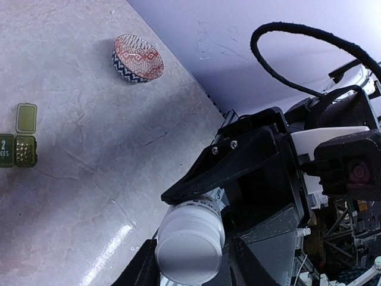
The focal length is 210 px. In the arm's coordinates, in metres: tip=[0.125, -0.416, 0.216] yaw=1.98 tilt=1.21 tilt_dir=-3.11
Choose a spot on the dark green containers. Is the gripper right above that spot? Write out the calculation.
Dark green containers: pixel (25, 150)
Going straight down, the gripper lands at: (80, 251)
Gap right in the image ~ -0.103 m
Gap up in the image ~ 0.099 m
Image right, in the arm's axes = (cos(yaw), sin(yaw)) = (cos(1.98), sin(1.98)) = (-0.398, 0.917)
Image up, in the arm's axes = (-sin(yaw), cos(yaw)) = (-0.917, -0.398)
Move = gap right * image right + gap up * image up = -0.103 * (-0.398, 0.917) + 0.099 * (-0.917, -0.398) = (-0.050, -0.134) m
Goal = tip + move = (0.125, -0.416) + (-0.050, -0.134) = (0.075, -0.550) m
Length of the move = sqrt((-0.050)**2 + (-0.134)**2) = 0.143 m
Lined up (within 0.02 m)? 0.143 >= 0.02, so no
